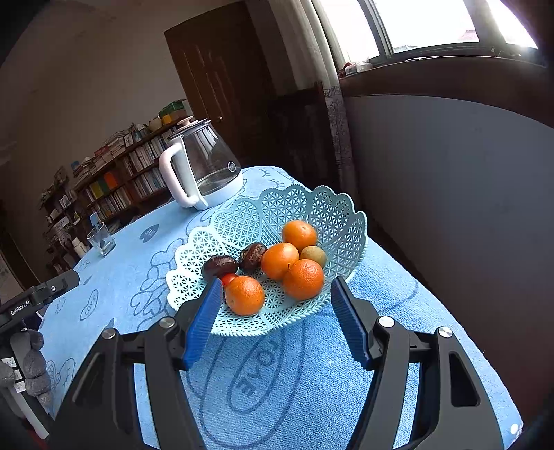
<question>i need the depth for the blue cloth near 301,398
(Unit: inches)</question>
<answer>Around 5 in</answer>
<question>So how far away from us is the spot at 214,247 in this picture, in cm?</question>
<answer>Around 28 cm</answer>
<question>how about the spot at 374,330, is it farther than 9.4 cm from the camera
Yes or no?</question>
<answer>No</answer>
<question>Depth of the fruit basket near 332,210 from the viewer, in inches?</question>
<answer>Around 10 in</answer>
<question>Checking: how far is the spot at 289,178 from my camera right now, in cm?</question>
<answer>Around 49 cm</answer>
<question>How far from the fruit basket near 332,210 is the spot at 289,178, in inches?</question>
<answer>Around 10 in</answer>
